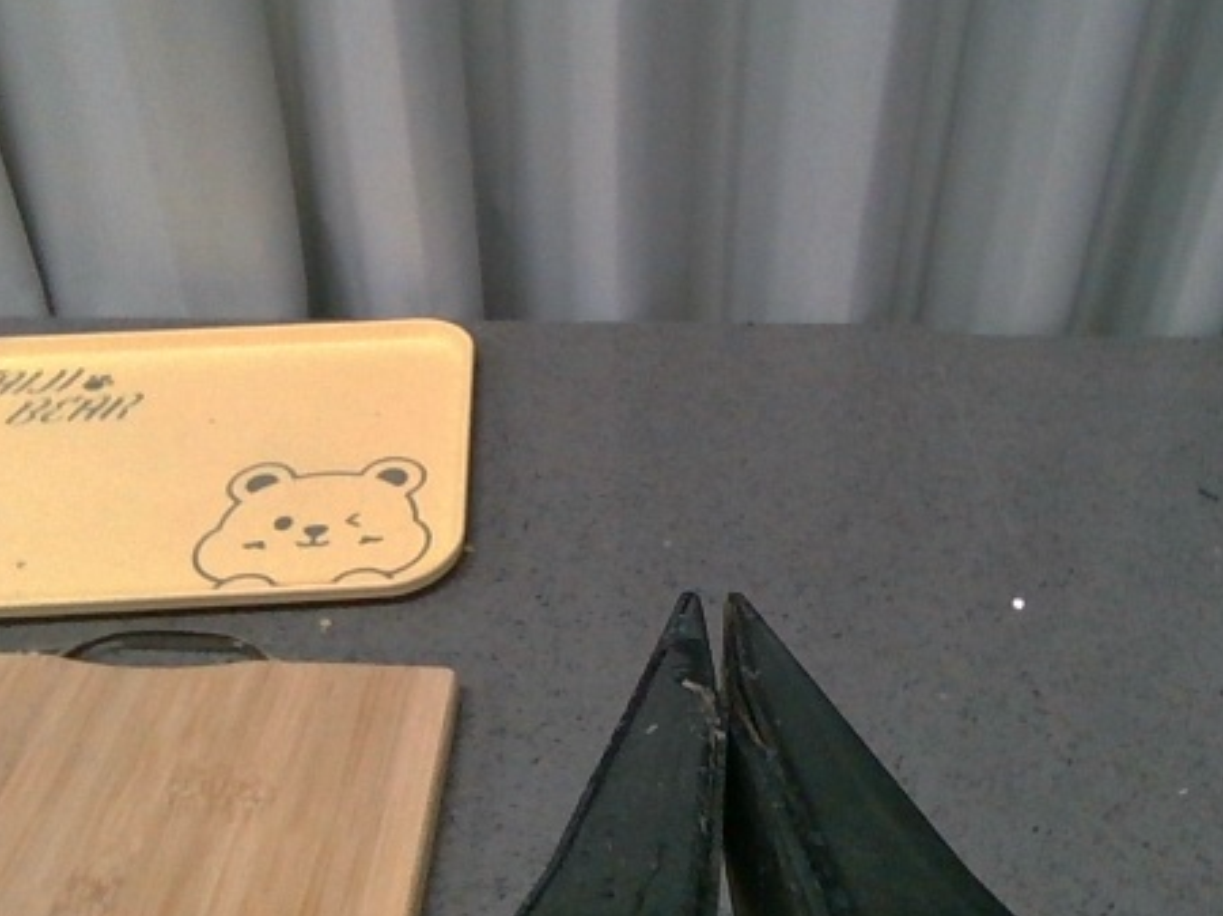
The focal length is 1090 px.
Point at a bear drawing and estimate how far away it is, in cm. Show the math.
Location: (316, 528)
Edge pixels: (217, 527), (420, 518)
Size in pixels = sqrt((420 - 217)^2 + (527 - 518)^2) = 203 px
True size: about 9.6 cm
Depth = focal length * true size / size in pixels = 1090 * 9.6 / 203 = 51.5 cm
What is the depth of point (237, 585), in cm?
47.4
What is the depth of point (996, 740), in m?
0.400
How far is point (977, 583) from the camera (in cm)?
47.3
